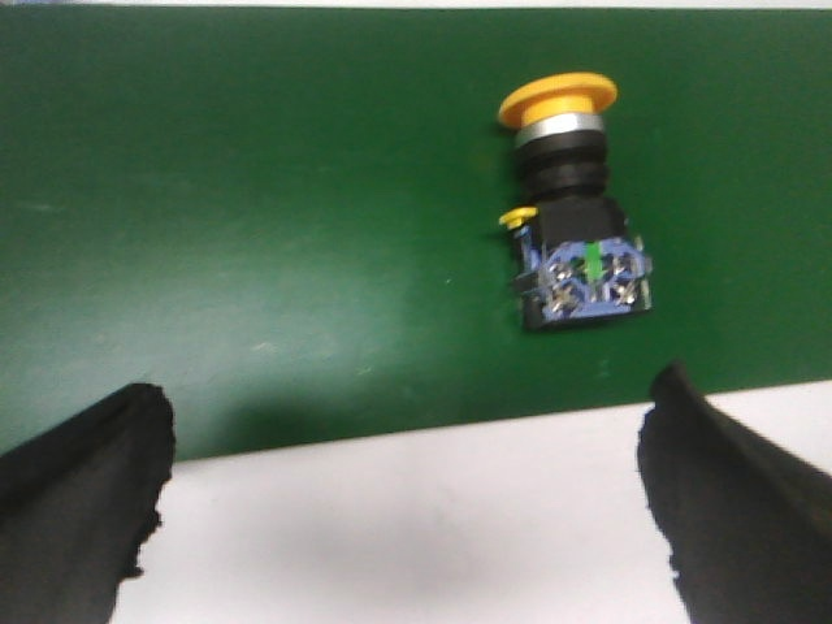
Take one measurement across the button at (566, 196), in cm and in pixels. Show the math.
Actual size ≈ 8.2 cm
Opposite edges: (543, 78), (590, 320)
Size in the image = sqrt((590 - 543)^2 + (320 - 78)^2) = 247 px
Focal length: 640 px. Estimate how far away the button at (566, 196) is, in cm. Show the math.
Distance = focal length * actual size / size in the image = 640 * 8.2 / 247 = 21.2 cm
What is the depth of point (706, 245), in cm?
24.3
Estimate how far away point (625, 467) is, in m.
0.28
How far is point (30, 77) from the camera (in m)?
0.21
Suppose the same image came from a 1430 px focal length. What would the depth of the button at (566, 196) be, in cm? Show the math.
Distance = focal length * actual size / size in the image = 1430 * 8.2 / 247 = 47.5 cm
